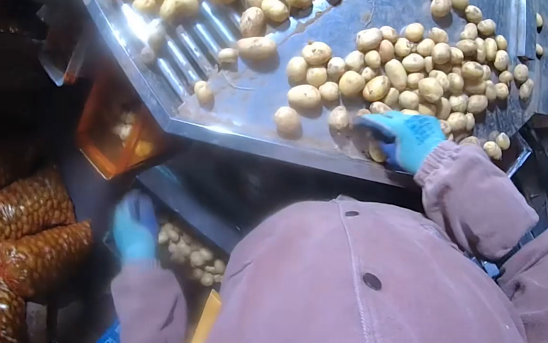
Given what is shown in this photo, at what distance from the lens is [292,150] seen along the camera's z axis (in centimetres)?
46.5

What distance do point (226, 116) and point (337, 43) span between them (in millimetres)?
226

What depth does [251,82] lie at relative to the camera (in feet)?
1.566

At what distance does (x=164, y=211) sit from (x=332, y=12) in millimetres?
659

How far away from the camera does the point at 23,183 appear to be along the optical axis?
3.542 ft

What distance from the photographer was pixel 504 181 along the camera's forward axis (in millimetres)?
284

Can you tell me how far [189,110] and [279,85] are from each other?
0.166 metres

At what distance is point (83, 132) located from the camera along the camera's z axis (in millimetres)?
707

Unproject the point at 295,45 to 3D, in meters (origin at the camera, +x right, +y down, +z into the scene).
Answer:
(0.034, -0.206, 0.454)

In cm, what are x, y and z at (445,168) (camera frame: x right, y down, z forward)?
(20.8, 0.1, 31.6)

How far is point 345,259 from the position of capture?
23.5cm

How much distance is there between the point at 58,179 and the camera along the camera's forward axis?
4.395 feet

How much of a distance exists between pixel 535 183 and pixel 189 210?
1510 mm

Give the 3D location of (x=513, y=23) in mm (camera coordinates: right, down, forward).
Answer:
(486, -285, 392)

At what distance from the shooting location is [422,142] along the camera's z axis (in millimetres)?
356

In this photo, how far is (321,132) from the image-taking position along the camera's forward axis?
0.496m
